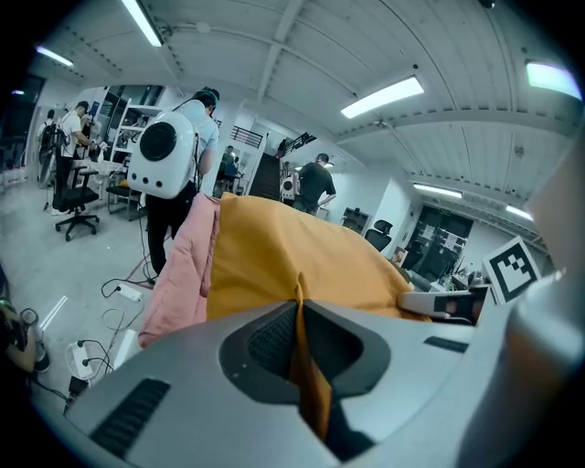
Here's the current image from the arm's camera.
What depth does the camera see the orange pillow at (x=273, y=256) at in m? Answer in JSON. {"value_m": 0.12}
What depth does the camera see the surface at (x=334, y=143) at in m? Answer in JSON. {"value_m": 3.04}
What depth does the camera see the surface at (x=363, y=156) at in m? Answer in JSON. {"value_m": 3.45}
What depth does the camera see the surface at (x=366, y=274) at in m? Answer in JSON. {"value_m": 0.16}
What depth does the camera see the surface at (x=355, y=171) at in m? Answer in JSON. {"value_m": 3.90}
